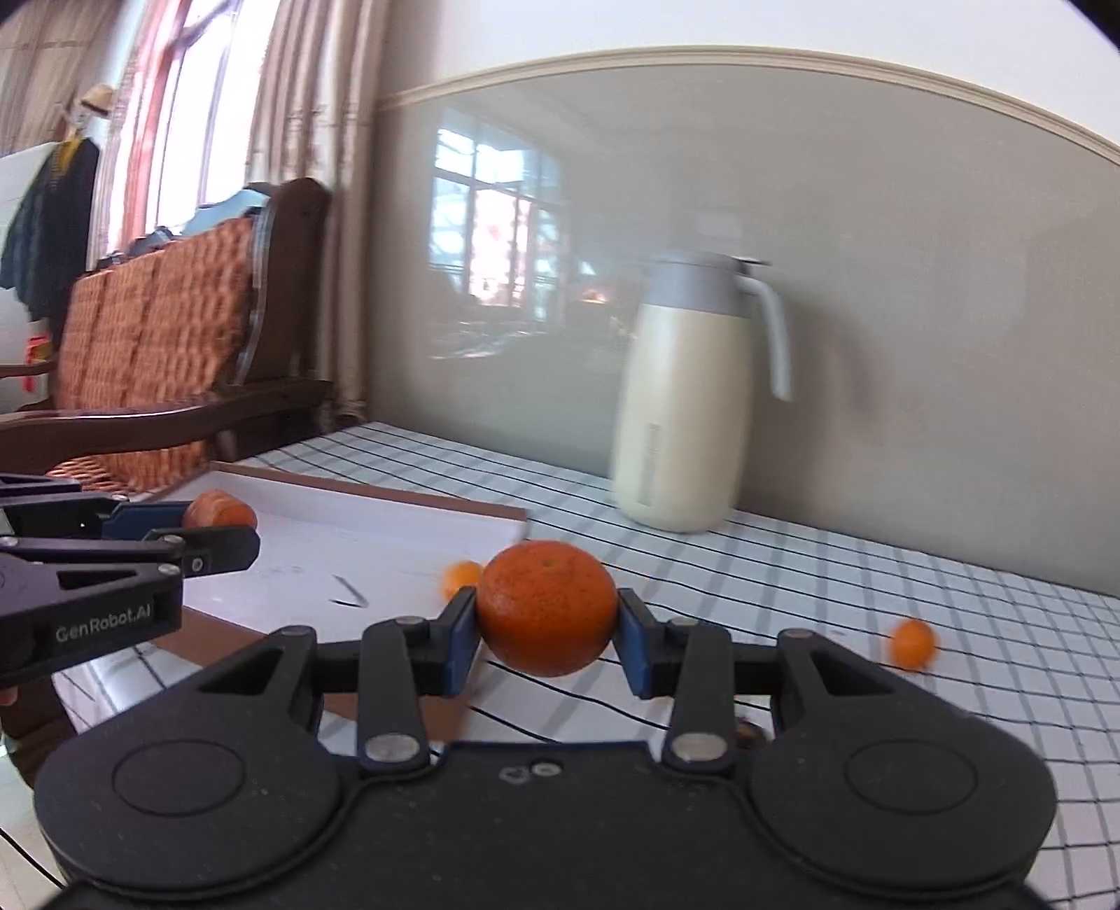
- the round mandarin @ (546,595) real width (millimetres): 35
